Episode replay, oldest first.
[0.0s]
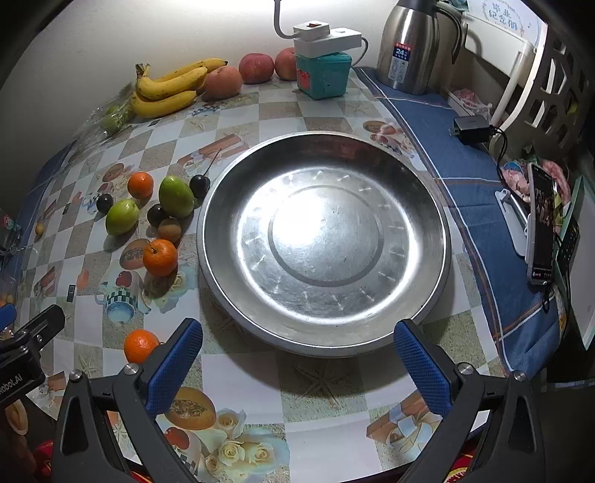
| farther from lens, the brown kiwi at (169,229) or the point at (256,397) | brown kiwi at (169,229) |
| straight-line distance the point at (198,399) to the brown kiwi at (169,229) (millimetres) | 166 |
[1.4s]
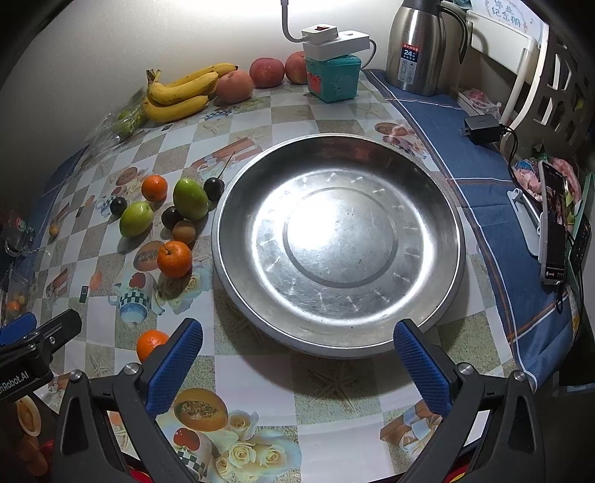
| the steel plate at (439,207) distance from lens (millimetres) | 198 |
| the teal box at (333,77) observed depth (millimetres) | 287 |
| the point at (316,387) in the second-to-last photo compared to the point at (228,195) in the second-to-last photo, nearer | point at (316,387) in the second-to-last photo |
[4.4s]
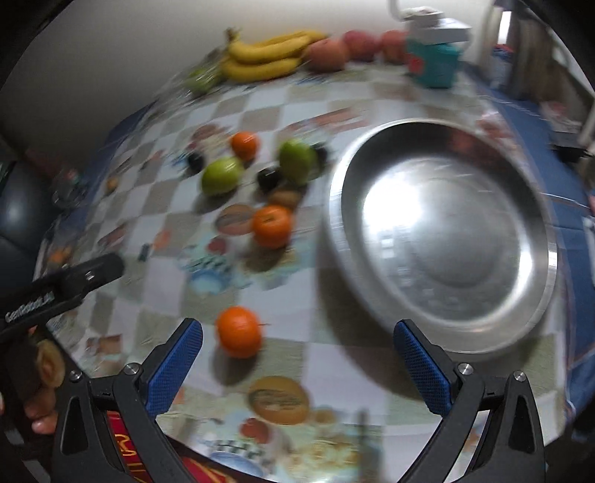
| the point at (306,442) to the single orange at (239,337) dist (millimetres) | 101 |
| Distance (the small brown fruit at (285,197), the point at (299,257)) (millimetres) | 54 |
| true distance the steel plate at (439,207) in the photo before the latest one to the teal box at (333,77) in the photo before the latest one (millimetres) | 272 |
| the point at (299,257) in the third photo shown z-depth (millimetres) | 198 |
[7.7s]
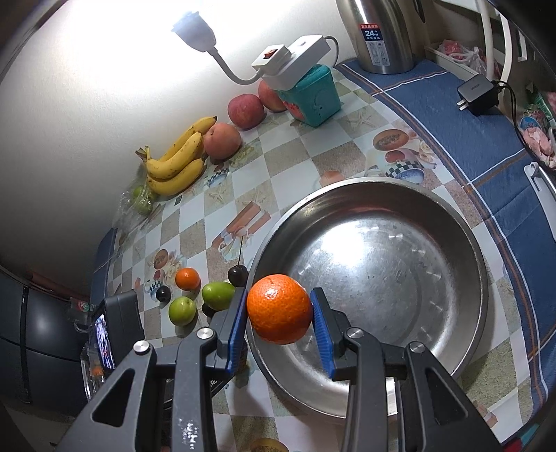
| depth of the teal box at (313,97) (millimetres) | 261 |
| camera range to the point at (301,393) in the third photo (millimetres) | 152 |
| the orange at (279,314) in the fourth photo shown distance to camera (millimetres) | 99 |
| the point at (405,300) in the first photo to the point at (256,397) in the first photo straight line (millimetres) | 151 |
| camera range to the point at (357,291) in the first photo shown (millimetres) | 196 |
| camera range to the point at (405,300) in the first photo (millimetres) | 180 |
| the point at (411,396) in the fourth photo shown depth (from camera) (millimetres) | 44 |
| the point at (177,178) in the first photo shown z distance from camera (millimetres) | 194 |
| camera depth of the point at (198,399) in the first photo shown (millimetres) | 154 |
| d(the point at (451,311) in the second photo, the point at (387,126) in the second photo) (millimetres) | 279 |
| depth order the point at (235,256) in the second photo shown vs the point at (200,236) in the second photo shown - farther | point at (200,236) in the second photo shown |
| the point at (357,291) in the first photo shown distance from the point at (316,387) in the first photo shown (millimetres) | 90 |
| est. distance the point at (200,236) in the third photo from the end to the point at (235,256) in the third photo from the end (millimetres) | 65 |
